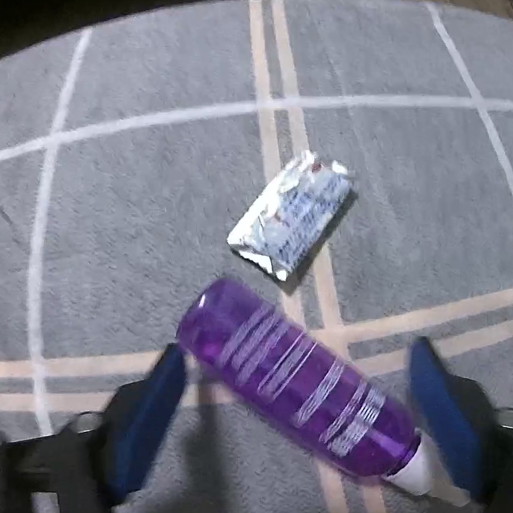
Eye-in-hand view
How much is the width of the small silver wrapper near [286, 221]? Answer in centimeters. 3.2
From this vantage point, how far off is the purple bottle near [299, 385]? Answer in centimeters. 10.9
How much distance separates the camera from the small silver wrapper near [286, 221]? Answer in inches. 6.0
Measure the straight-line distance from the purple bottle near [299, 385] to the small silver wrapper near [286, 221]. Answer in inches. 2.8
